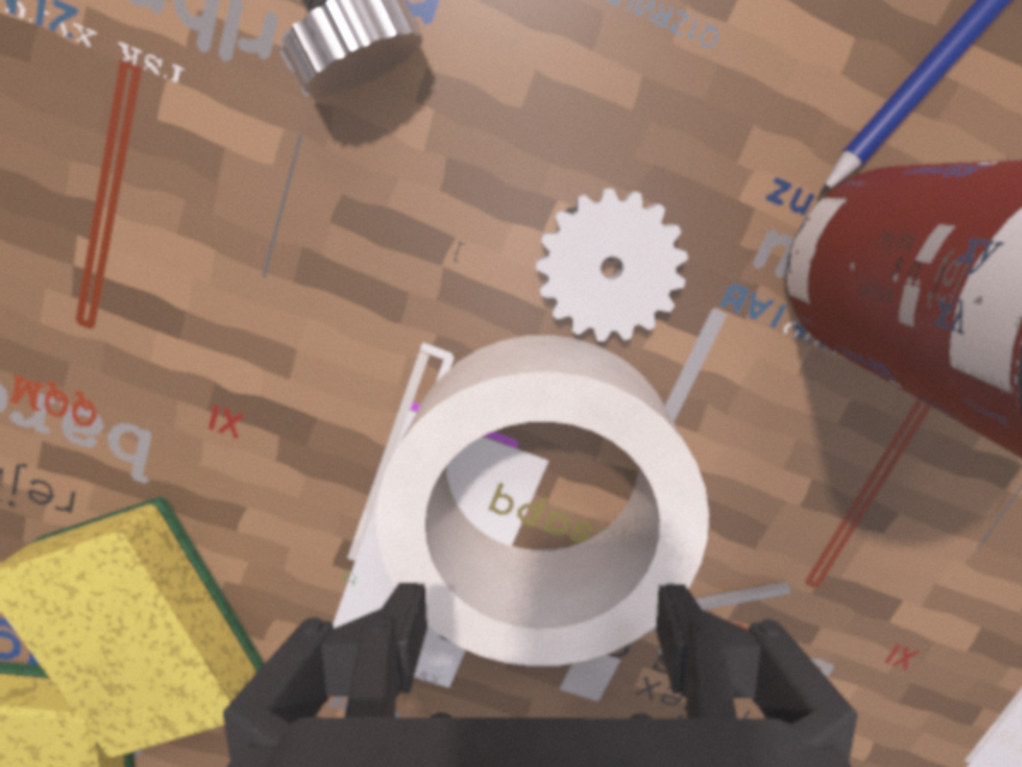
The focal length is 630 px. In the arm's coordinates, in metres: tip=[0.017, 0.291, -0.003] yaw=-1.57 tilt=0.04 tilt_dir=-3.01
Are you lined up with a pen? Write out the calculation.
Pen: pixel (925, 76)
Going straight down, the gripper lands at: (541, 470)
Error right in the image ≈ 0.119 m
Error up in the image ≈ 0.141 m
Image right, in the arm's axes = (cos(yaw), sin(yaw)) = (cos(-1.57), sin(-1.57)) = (0.001, -1.000)
Image up, in the arm's axes = (-sin(yaw), cos(yaw)) = (1.000, 0.001)
Move = error right · image right + error up · image up = 0.119 · (0.001, -1.000) + 0.141 · (1.000, 0.001) = (0.141, -0.119) m
Target = tip + move = (0.017, 0.291) + (0.141, -0.119) = (0.158, 0.172) m
Length of the move = √(0.141² + (-0.119)²) = 0.185 m
Lined up (within 0.02 m)? 0.185 ≥ 0.02, so no
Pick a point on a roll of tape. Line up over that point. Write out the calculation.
Roll of tape: pixel (531, 584)
Going straight down, the gripper lands at: (541, 470)
Error right in the image ≈ -0.004 m
Error up in the image ≈ -0.036 m
Image right, in the arm's axes = (cos(yaw), sin(yaw)) = (cos(-1.57), sin(-1.57)) = (0.001, -1.000)
Image up, in the arm's axes = (-sin(yaw), cos(yaw)) = (1.000, 0.001)
Move = error right · image right + error up · image up = -0.004 · (0.001, -1.000) + (-0.036) · (1.000, 0.001) = (-0.036, 0.004) m
Target = tip + move = (0.017, 0.291) + (-0.036, 0.004) = (-0.019, 0.295) m
Length of the move = √((-0.036)² + 0.004²) = 0.036 m
Already lined up (within 0.02 m)? 0.036 ≥ 0.02, so no
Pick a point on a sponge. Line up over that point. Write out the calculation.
Sponge: pixel (129, 625)
Going straight down, the gripper lands at: (541, 470)
Error right in the image ≈ -0.153 m
Error up in the image ≈ -0.050 m
Image right, in the arm's axes = (cos(yaw), sin(yaw)) = (cos(-1.57), sin(-1.57)) = (0.001, -1.000)
Image up, in the arm's axes = (-sin(yaw), cos(yaw)) = (1.000, 0.001)
Move = error right · image right + error up · image up = -0.153 · (0.001, -1.000) + (-0.050) · (1.000, 0.001) = (-0.050, 0.153) m
Target = tip + move = (0.017, 0.291) + (-0.050, 0.153) = (-0.033, 0.444) m
Length of the move = √((-0.050)² + 0.153²) = 0.161 m
Already lined up (within 0.02 m)? 0.161 ≥ 0.02, so no
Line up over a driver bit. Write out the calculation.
Driver bit: pixel (743, 594)
Going straight down, the gripper lands at: (541, 470)
Error right in the image ≈ 0.085 m
Error up in the image ≈ -0.054 m
Image right, in the arm's axes = (cos(yaw), sin(yaw)) = (cos(-1.57), sin(-1.57)) = (0.001, -1.000)
Image up, in the arm's axes = (-sin(yaw), cos(yaw)) = (1.000, 0.001)
Move = error right · image right + error up · image up = 0.085 · (0.001, -1.000) + (-0.054) · (1.000, 0.001) = (-0.054, -0.085) m
Target = tip + move = (0.017, 0.291) + (-0.054, -0.085) = (-0.037, 0.206) m
Length of the move = √((-0.054)² + (-0.085)²) = 0.101 m
Already lined up (within 0.02 m)? 0.101 ≥ 0.02, so no
